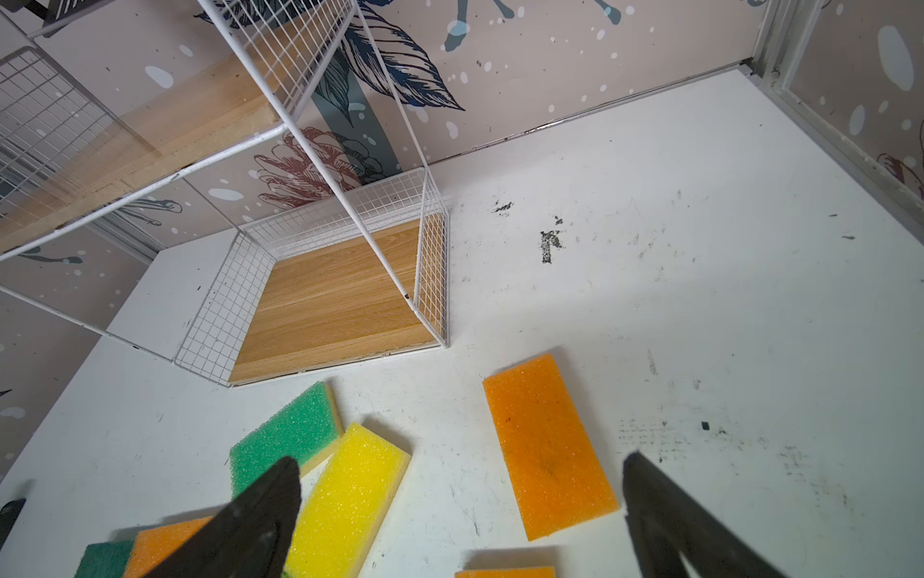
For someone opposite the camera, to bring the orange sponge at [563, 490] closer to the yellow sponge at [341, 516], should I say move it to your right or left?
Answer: right
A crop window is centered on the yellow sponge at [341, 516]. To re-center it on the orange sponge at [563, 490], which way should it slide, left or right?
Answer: right
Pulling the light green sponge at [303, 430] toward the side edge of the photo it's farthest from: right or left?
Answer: right
